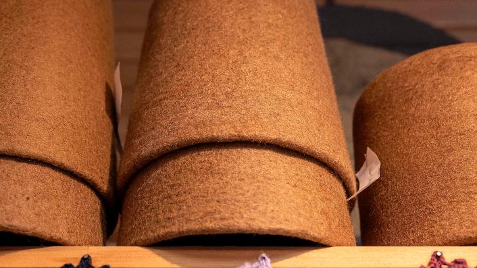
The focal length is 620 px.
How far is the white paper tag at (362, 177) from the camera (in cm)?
72.4
